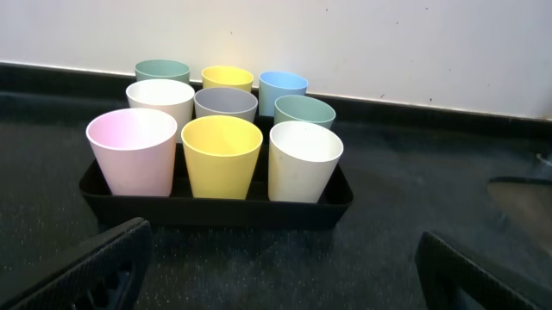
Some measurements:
Q: Need depth of the tray from the camera. Use a full sentence.
A: The image puts the tray at a depth of 274 mm.
Q: How far should the jaws open to grab the white cup located at (x=304, y=162)? Use a full sentence.
A: The physical width of the white cup located at (x=304, y=162) comes out to 68 mm.
Q: open gripper how much for the yellow cup located at (x=222, y=157)? Use a full sentence.
A: The estimated width of the yellow cup located at (x=222, y=157) is 68 mm.
Q: Quick one: depth of the pink cup located at (x=132, y=153)? Use a full sentence.
A: The pink cup located at (x=132, y=153) appears at a camera distance of 232 mm.
